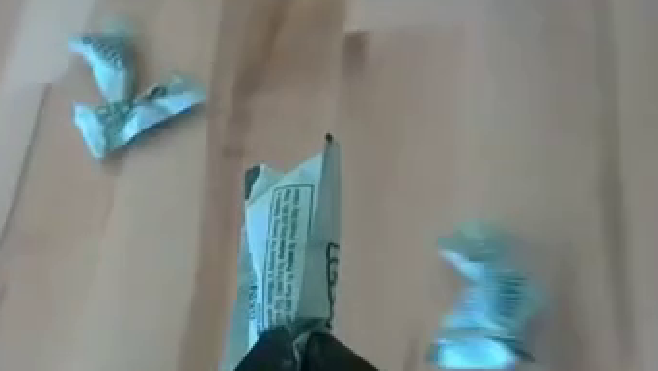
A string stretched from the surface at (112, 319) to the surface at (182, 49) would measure 12.1 centimetres.
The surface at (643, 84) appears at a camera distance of 20.5 centimetres.
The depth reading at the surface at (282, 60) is 25.1 centimetres.
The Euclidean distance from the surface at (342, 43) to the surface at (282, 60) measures 2.4 centimetres.
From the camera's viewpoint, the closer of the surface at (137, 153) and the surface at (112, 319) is the surface at (112, 319).
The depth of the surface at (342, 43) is 24.6 centimetres.
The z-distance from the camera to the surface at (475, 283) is 17.3 centimetres.
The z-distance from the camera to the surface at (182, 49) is 27.0 centimetres.
